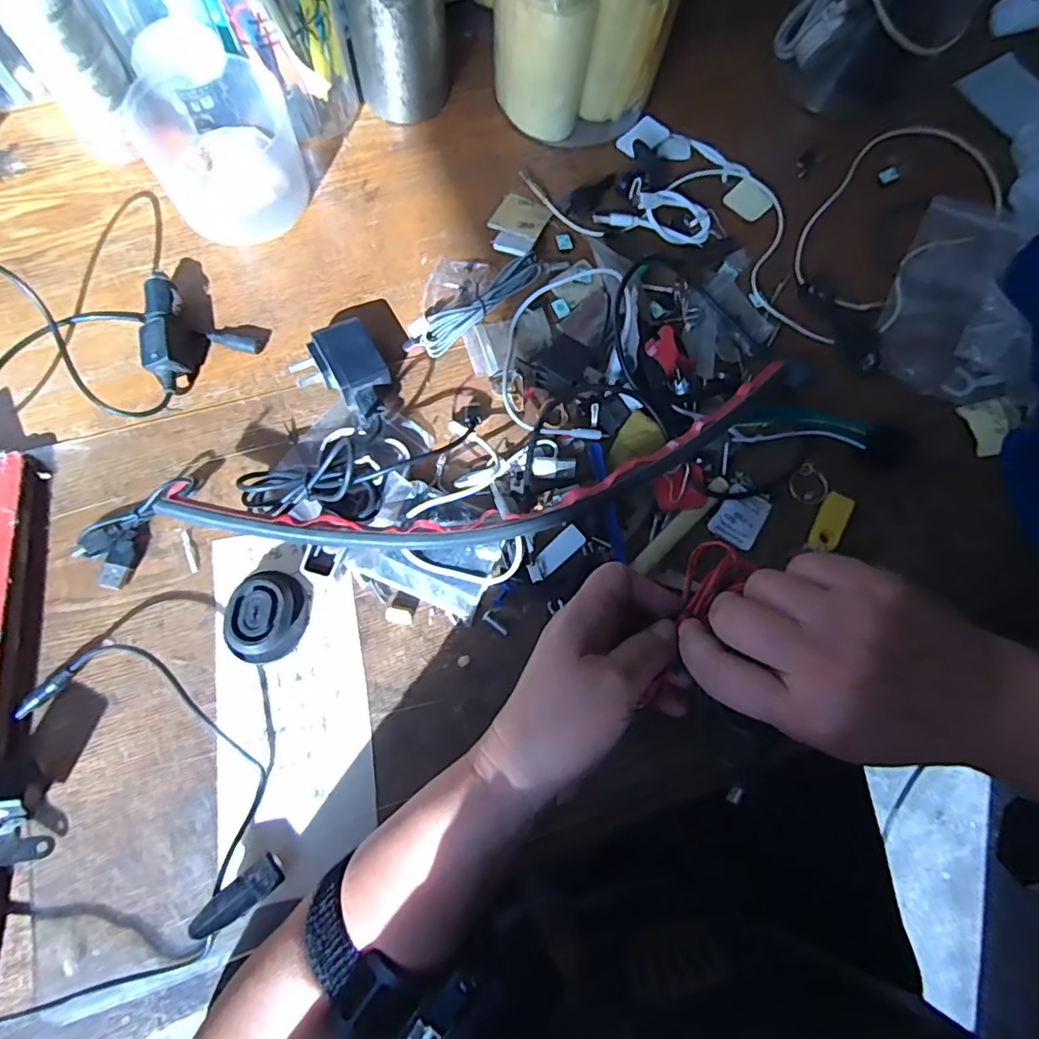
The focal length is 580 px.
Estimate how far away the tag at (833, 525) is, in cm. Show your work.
Edges: (843, 495), (818, 551)
Physical span ≈ 3.9 cm
Apparent span = √((843 − 818)² + (551 − 495)²) = 61 px
Distance from the camera = focal length × physical span / apparent span = 580 × 3.9 / 61 = 37.1 cm
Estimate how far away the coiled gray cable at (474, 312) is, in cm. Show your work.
Edges: (407, 353), (543, 262)
Physical span ≈ 11.1 cm
Apparent span = √((543 − 407)² + (353 − 262)²) = 164 px
Distance from the camera = focal length × physical span / apparent span = 580 × 11.1 / 164 = 39.3 cm
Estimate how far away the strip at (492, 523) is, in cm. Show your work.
Edges: (157, 516), (776, 380)
Physical span ≈ 37.9 cm
Apparent span = √((776 − 157)² + (516 − 380)²) = 634 px
Distance from the camera = focal length × physical span / apparent span = 580 × 37.9 / 634 = 34.7 cm
